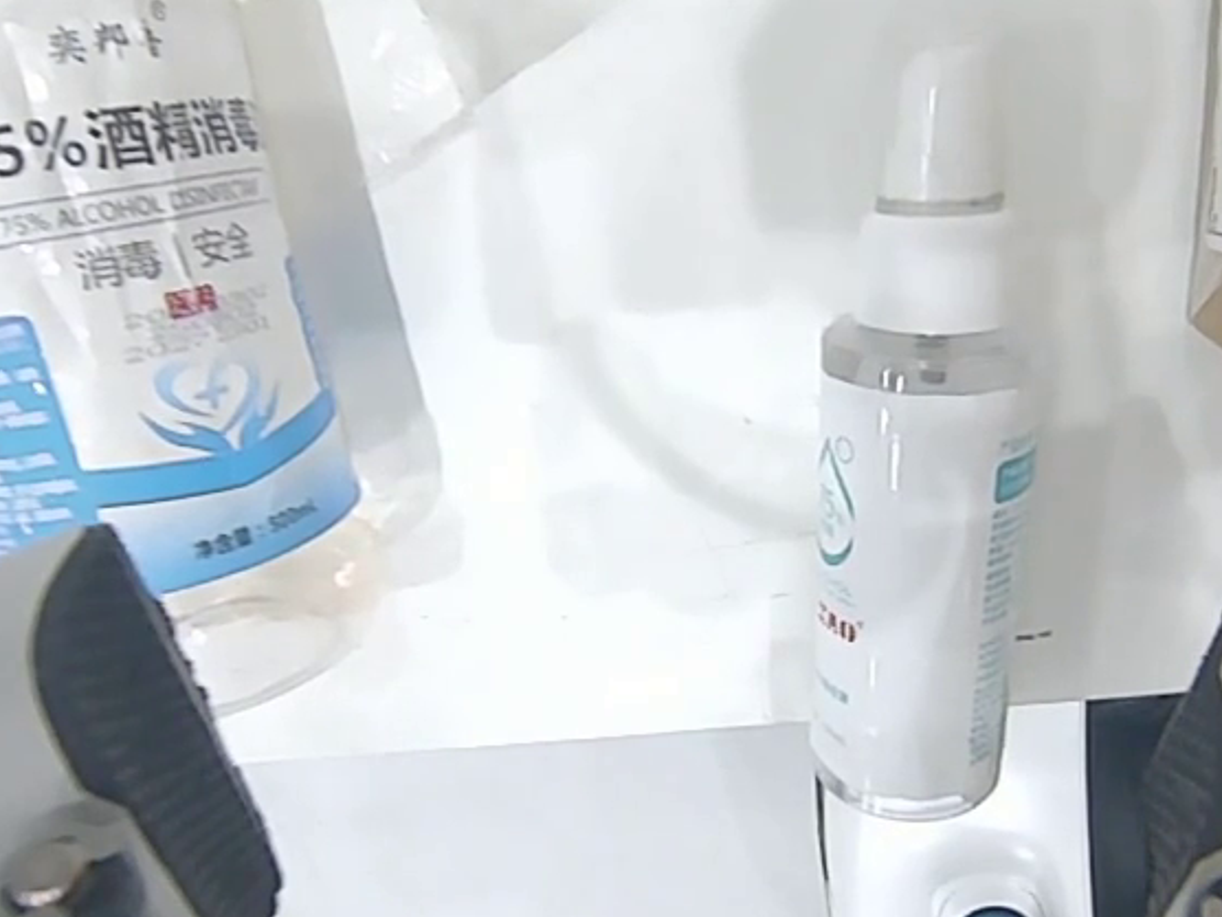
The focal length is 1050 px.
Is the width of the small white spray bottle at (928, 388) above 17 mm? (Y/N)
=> Y
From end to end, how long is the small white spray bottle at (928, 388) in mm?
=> close to 137 mm
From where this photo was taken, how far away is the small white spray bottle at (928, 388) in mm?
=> Maybe 173 mm.
